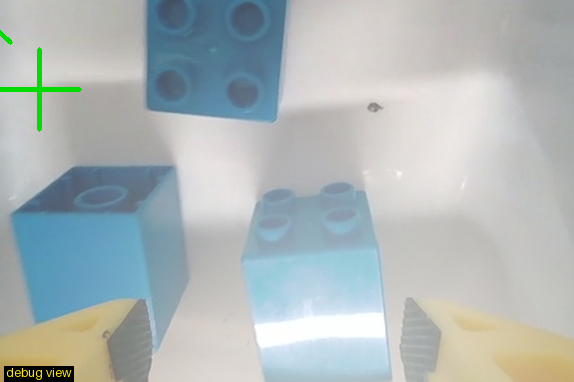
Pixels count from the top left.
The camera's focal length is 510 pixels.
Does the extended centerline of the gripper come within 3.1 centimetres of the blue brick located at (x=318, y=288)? Yes.
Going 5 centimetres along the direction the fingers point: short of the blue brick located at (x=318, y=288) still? No.
